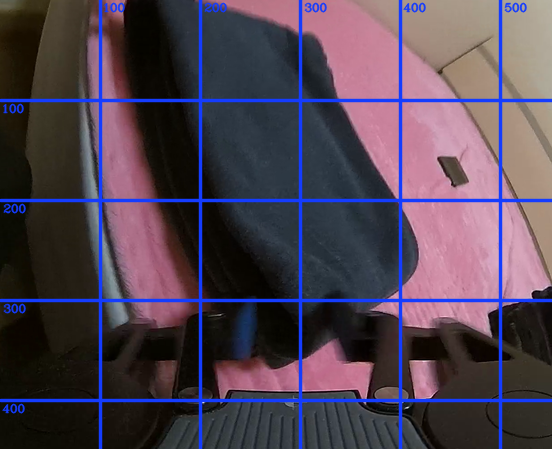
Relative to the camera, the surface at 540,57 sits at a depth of 127.8 cm.
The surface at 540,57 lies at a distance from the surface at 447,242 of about 183.4 cm.
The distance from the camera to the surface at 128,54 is 18.7 cm.
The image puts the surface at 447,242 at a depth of 41.6 cm.
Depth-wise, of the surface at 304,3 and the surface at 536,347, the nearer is the surface at 536,347.
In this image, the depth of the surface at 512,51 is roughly 138.7 cm.
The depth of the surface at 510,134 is 149.6 cm.
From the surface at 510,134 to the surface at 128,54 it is 197.9 cm.
